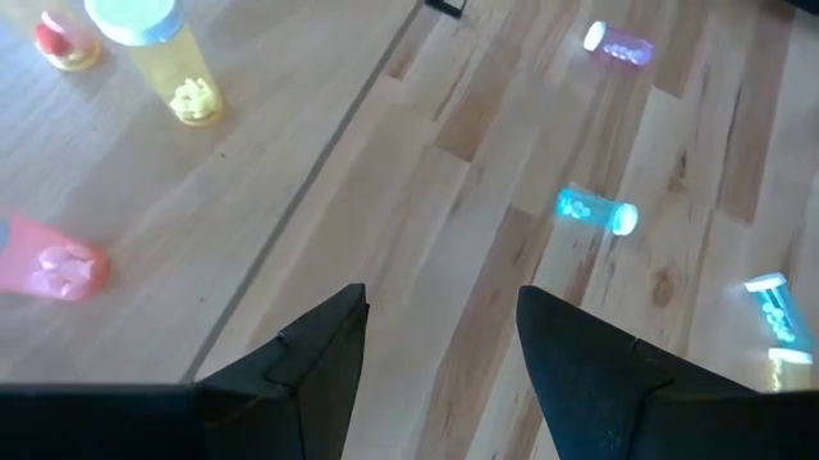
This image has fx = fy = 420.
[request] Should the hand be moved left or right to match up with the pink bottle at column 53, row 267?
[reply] left
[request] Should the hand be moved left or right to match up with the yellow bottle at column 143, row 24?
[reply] left
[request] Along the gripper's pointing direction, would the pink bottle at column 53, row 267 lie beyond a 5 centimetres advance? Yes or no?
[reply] no
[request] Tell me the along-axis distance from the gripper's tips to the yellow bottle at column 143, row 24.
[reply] 0.046 metres
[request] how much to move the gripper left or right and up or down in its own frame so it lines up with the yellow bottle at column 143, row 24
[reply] left 0.094 metres, up 0.073 metres
